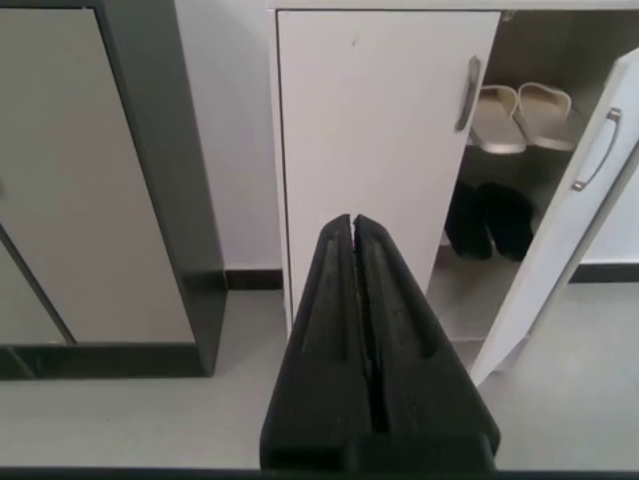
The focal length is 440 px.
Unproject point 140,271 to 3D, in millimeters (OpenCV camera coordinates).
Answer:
(-271, 47, 655)

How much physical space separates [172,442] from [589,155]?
78.4 cm

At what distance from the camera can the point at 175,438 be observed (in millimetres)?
778

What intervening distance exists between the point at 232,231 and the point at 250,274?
0.407ft

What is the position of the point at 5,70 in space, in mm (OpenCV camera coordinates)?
(-329, -178, 453)

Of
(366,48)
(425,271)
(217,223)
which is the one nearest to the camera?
(366,48)

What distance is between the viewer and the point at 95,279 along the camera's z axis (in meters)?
0.663

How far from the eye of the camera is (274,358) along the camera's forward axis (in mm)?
883

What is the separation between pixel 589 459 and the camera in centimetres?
75.1

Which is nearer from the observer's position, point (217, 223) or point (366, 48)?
point (366, 48)

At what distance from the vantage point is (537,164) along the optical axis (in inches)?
27.97

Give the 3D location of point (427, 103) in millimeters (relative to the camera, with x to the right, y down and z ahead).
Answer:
(120, -151, 482)

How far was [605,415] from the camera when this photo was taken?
0.802m

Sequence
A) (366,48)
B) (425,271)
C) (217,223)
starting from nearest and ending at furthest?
(366,48), (425,271), (217,223)

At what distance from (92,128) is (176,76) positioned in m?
0.177

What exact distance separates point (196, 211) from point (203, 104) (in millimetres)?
178

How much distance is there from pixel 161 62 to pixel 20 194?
0.250 m

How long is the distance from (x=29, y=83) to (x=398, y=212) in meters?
0.453

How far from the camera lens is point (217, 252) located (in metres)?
0.910

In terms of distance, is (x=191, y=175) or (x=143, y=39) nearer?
(x=143, y=39)

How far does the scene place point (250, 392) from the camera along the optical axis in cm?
83.3

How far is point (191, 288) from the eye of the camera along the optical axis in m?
0.717

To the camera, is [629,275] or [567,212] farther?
[629,275]
